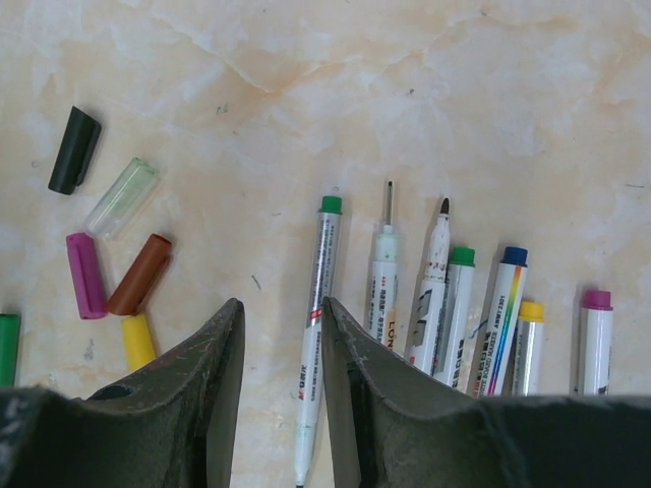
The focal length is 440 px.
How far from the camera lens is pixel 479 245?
197mm

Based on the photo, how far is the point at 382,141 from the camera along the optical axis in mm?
200

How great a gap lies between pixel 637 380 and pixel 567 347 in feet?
0.101

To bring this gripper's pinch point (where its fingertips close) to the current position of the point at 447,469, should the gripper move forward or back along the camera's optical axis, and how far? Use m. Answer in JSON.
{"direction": "back", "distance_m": 0.105}

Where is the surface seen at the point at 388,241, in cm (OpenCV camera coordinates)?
(2.6, -0.1, 19.1)

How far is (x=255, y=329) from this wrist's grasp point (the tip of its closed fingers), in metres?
0.060

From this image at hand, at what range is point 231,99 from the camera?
8.09 inches

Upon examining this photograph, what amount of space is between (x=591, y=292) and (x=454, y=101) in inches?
3.91

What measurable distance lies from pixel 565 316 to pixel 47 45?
0.277 meters

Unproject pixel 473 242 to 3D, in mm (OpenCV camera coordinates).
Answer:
(64, -1, 197)

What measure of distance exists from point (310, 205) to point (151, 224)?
78mm

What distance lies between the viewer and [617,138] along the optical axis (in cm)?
19.4

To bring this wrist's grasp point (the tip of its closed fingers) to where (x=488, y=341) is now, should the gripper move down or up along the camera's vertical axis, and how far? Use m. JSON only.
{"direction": "down", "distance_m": 0.019}

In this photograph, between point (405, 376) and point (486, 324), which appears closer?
point (405, 376)

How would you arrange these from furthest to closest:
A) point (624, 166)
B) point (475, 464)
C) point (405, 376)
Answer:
1. point (624, 166)
2. point (405, 376)
3. point (475, 464)

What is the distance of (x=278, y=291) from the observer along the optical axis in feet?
0.663

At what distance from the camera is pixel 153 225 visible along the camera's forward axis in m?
0.207

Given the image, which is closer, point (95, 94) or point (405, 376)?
point (405, 376)

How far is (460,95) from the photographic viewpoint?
0.652 feet

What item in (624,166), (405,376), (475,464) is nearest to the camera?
(475,464)

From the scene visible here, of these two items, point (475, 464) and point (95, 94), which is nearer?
point (475, 464)

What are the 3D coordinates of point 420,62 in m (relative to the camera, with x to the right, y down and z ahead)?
(0.042, -0.081, 0.200)

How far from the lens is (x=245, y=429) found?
202 millimetres

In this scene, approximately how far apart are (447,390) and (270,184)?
0.472 ft

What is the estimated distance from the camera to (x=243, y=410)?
0.663 feet

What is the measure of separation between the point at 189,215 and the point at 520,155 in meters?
0.151

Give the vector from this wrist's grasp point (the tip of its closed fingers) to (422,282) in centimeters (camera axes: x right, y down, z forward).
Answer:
(5.6, -0.5, 4.5)
